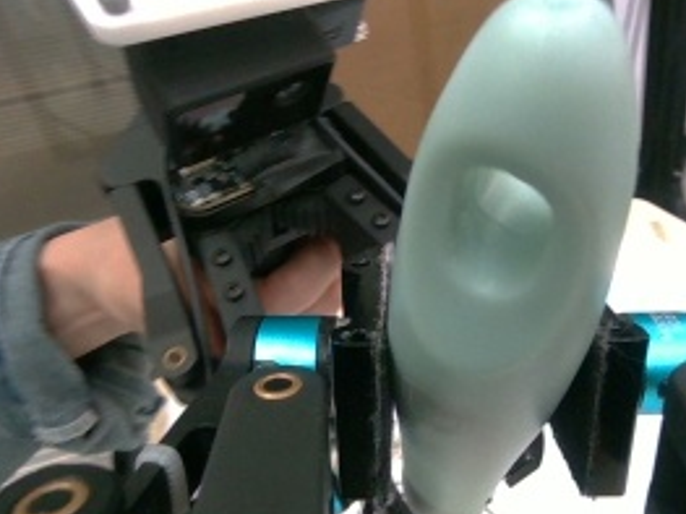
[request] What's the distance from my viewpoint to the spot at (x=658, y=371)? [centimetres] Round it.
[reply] 7 centimetres
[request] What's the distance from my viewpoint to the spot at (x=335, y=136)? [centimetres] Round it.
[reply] 16 centimetres
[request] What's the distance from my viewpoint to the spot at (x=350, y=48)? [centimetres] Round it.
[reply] 172 centimetres
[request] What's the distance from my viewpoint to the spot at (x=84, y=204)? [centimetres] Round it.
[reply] 259 centimetres
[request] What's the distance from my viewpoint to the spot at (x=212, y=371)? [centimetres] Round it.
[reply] 14 centimetres
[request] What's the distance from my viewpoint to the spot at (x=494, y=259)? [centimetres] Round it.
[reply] 7 centimetres
